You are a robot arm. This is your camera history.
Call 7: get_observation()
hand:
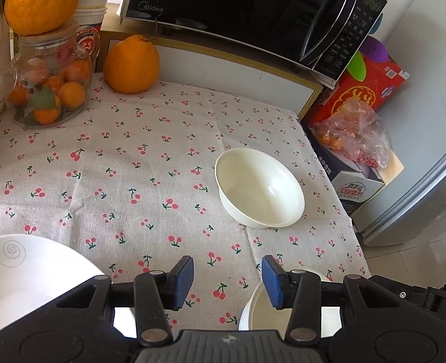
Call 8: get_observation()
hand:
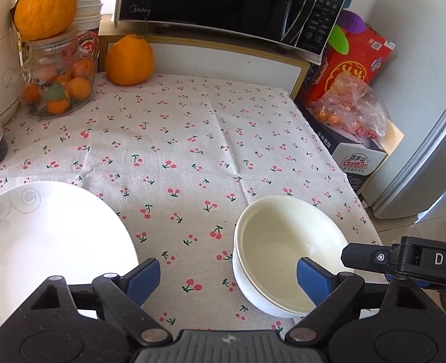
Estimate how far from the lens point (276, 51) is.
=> 21.3 inches.
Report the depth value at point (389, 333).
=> 1.9 inches.
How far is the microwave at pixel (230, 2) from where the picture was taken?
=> 15.1 inches.
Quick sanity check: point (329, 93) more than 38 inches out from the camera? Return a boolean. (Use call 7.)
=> False
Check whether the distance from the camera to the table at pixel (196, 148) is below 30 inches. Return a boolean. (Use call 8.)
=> True
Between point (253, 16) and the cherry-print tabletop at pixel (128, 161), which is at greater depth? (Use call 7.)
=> Point (253, 16).
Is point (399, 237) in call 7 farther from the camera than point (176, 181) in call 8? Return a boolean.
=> True
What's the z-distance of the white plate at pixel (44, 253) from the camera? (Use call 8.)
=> 6.5 inches.
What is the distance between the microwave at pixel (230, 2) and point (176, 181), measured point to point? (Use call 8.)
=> 13.9 inches.
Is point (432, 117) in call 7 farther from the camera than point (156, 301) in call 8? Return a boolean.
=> True
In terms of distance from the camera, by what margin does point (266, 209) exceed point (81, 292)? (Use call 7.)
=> 9.2 inches.
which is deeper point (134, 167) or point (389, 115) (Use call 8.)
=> Point (389, 115).
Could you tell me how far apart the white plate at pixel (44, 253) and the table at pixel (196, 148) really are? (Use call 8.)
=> 8.8 inches.
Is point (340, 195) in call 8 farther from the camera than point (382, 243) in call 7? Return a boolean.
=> False
